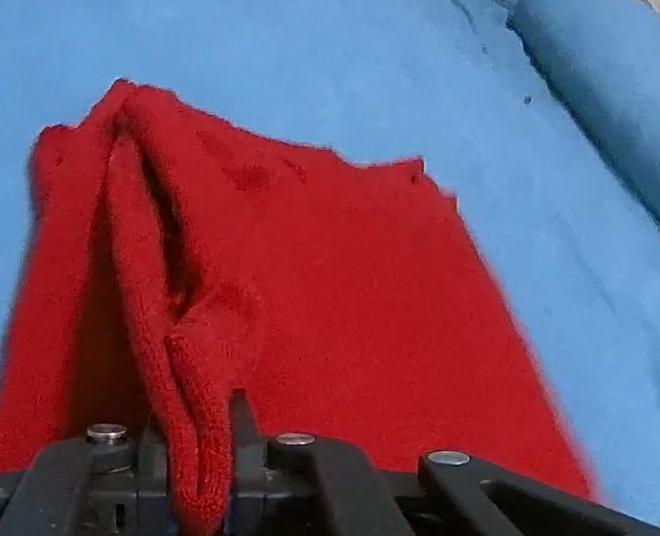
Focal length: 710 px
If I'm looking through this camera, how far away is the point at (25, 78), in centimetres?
28.5 centimetres
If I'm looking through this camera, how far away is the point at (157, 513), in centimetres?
9.9 centimetres
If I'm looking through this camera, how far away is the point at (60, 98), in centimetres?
29.0 centimetres
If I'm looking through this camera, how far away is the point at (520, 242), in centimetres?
50.5 centimetres
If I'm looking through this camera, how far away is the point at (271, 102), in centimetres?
41.4 centimetres
